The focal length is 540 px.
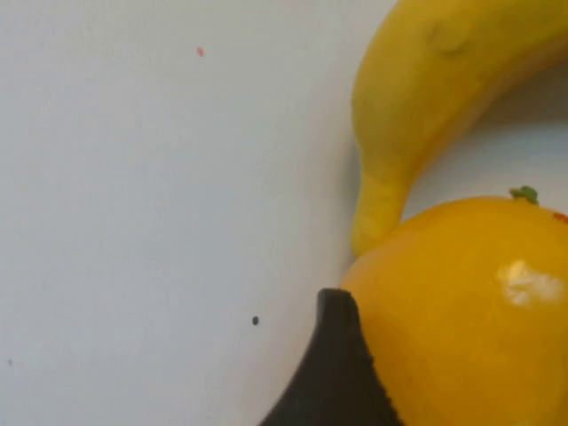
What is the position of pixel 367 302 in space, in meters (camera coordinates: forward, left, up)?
(0.122, -0.020, -0.017)

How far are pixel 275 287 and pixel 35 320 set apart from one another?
13.2 cm

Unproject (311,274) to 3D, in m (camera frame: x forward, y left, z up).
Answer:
(0.192, -0.011, -0.018)

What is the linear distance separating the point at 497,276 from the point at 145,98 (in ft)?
0.535

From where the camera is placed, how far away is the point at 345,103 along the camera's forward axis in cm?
18.1

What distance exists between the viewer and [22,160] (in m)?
0.256

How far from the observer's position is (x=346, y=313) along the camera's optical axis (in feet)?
0.326

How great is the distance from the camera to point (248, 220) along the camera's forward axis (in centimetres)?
20.3

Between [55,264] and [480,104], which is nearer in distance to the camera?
[480,104]

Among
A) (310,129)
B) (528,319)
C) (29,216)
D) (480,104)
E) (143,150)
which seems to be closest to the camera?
(528,319)

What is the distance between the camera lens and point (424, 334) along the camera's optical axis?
0.356 ft

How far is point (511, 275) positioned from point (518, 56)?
5.1cm

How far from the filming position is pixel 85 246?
242 mm

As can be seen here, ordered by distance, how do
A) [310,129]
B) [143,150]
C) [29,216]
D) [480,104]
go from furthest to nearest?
[29,216]
[143,150]
[310,129]
[480,104]

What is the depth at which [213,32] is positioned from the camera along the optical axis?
0.668 feet

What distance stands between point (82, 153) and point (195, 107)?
0.063m

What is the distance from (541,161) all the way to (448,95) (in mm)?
45

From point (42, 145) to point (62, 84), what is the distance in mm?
30

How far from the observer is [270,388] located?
20.1cm

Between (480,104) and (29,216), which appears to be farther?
(29,216)

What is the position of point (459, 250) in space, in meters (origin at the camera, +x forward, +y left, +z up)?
(0.113, -0.037, -0.005)

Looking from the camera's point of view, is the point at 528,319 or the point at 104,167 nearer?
the point at 528,319

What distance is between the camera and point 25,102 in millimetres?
253
